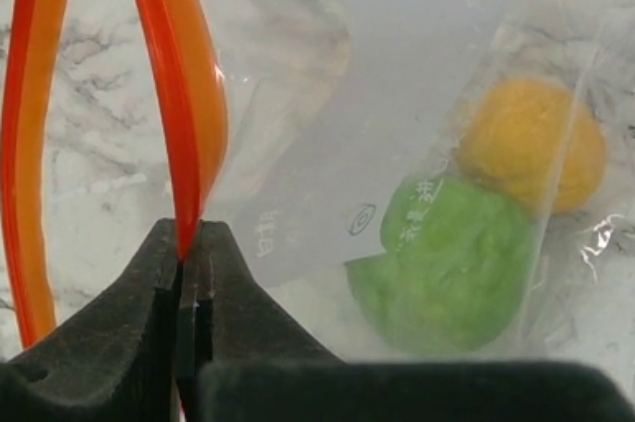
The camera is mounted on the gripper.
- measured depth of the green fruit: 30 centimeters
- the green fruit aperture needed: 6 centimeters
